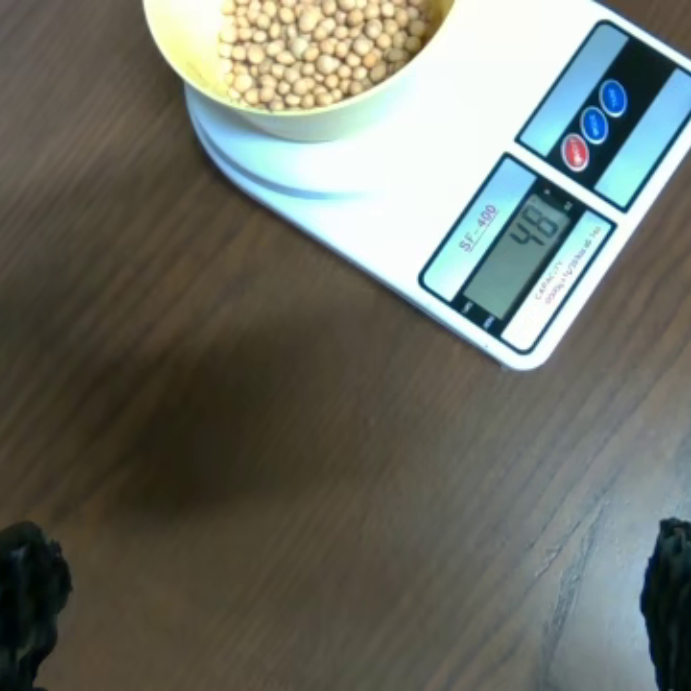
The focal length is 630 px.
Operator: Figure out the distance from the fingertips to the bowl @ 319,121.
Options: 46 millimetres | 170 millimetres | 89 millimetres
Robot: 170 millimetres
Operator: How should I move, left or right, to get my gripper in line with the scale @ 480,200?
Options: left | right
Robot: right
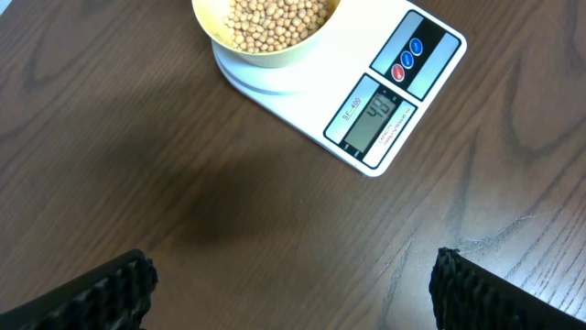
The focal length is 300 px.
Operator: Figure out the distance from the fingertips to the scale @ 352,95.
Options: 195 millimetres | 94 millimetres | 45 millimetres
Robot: 195 millimetres
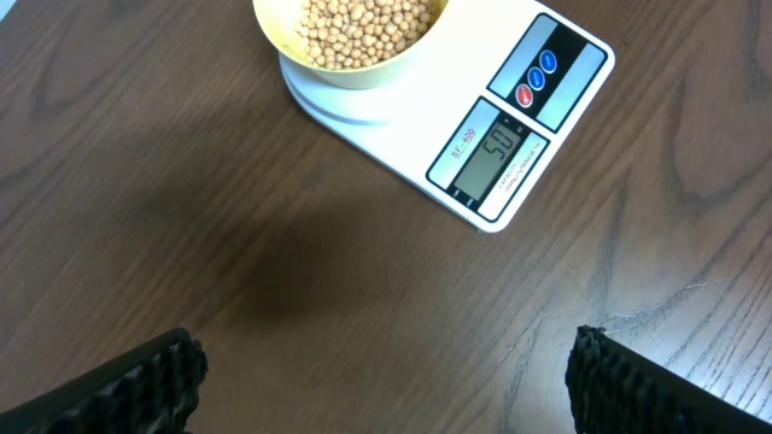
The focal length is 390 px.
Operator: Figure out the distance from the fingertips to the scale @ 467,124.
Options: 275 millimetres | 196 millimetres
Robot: 196 millimetres
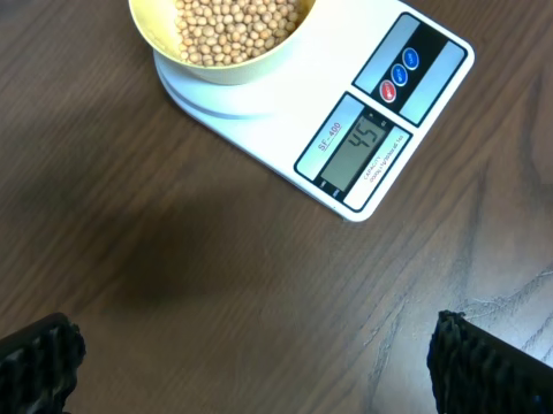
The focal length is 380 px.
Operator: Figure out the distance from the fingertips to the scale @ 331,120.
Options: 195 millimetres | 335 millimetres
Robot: 195 millimetres
